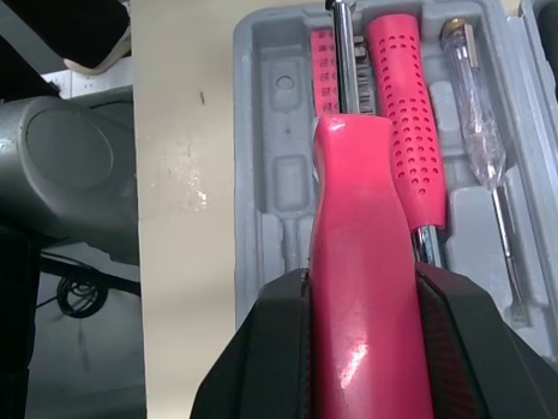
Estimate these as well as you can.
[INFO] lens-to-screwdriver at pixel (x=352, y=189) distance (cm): 9.5
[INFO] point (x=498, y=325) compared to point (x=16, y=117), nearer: point (x=498, y=325)
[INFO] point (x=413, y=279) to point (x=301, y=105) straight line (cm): 14.9
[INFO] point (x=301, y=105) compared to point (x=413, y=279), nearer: point (x=413, y=279)
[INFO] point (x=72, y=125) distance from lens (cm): 32.7
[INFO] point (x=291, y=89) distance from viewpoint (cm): 22.4
